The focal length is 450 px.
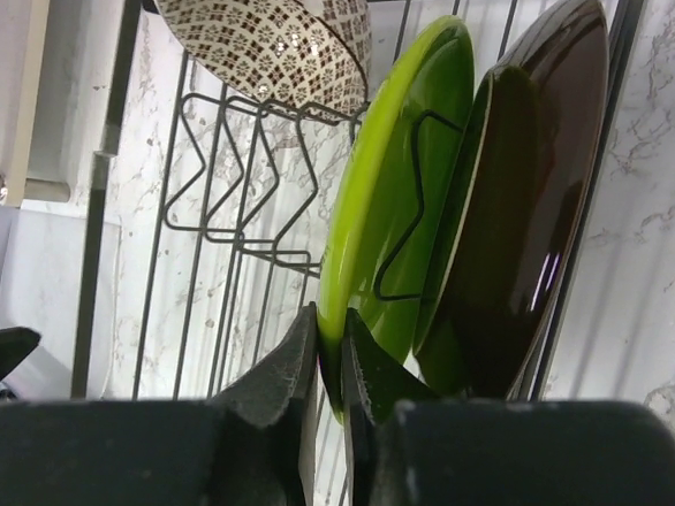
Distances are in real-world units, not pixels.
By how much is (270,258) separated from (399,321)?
0.164 meters

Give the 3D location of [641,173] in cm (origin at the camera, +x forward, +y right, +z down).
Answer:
(20.7, 14.1, -3.7)

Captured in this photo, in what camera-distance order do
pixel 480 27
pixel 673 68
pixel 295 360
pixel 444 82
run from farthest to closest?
1. pixel 480 27
2. pixel 673 68
3. pixel 444 82
4. pixel 295 360

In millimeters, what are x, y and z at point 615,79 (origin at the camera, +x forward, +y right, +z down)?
(211, 131, -82)

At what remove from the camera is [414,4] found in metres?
0.272

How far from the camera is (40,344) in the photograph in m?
0.573

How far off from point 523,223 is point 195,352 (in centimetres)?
34.7

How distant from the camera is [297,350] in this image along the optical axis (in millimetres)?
104

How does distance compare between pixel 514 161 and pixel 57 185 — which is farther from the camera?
pixel 57 185

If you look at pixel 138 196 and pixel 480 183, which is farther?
pixel 138 196

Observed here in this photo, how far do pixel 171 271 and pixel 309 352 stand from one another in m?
0.342

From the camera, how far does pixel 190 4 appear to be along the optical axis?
0.782ft

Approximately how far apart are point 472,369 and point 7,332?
231mm

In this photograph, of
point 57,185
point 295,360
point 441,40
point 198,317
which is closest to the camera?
point 295,360

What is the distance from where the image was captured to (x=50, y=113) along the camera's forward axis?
21.81 inches

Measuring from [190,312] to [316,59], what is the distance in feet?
0.773

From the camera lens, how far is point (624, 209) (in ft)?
0.691

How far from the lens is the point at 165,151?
419mm

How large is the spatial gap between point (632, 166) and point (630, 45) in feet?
0.184

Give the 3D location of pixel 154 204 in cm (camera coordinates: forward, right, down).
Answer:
(42.8, -17.4, -4.7)

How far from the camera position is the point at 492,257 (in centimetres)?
11.0

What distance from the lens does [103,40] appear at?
0.484 m

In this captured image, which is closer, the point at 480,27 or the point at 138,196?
the point at 480,27
